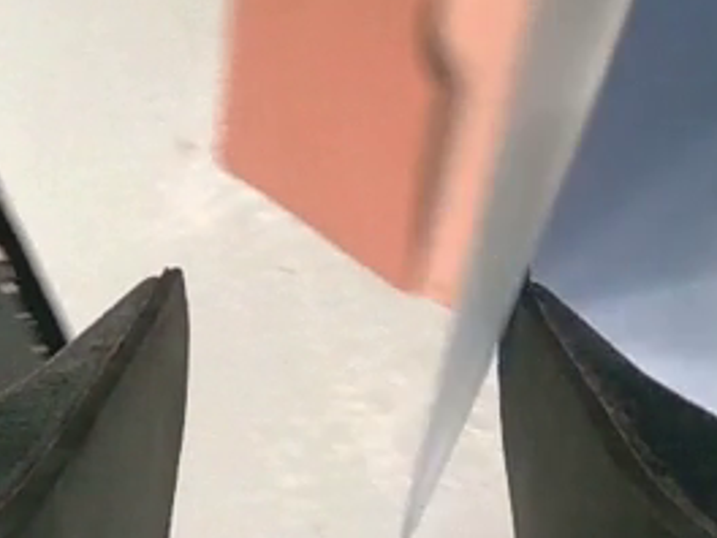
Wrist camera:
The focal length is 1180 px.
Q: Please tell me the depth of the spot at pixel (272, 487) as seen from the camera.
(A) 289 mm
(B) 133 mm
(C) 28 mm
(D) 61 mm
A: A
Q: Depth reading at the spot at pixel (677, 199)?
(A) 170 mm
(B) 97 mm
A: A
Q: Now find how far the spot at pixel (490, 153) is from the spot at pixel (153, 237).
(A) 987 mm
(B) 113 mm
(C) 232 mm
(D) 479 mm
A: B
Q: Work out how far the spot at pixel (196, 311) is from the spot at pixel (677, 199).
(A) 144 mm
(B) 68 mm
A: A
